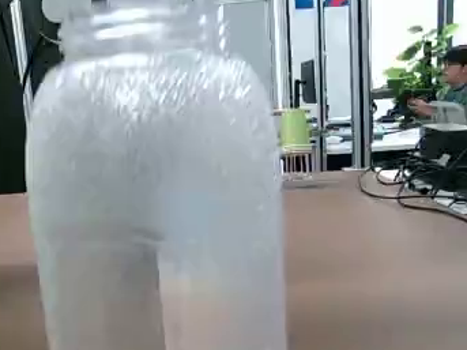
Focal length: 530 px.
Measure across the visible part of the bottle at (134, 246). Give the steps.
True size ≈ 8.5 cm
Endpoints: (36, 250), (283, 240)
Size in pixels = sqrt((283 - 36)^2 + (250 - 240)^2) = 247 px
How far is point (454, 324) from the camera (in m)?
0.471
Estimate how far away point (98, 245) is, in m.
0.160
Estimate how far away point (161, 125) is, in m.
0.155
